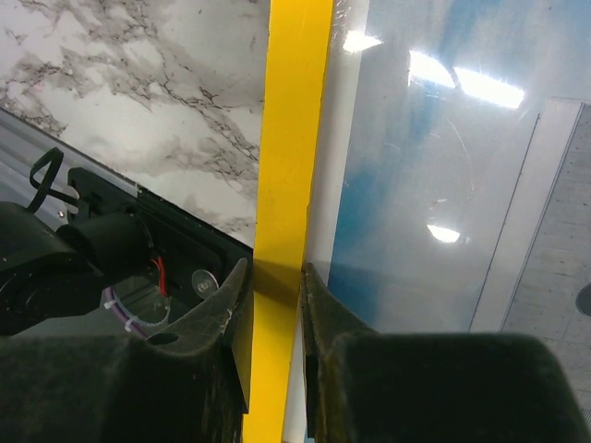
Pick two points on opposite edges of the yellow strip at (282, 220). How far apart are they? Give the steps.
True size: about 1.8 cm
Opposite edges: (256, 218), (308, 223)
Size in pixels = sqrt((308 - 256)^2 + (223 - 218)^2) = 52 px
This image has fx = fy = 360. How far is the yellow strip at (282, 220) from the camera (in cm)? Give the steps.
Depth = focal length * true size / size in pixels = 360 * 1.8 / 52 = 12.5 cm
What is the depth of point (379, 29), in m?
0.123
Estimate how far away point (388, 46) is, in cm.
12.4
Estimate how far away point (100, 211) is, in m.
0.358
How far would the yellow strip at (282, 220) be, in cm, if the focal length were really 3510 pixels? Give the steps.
Depth = focal length * true size / size in pixels = 3510 * 1.8 / 52 = 121.5 cm
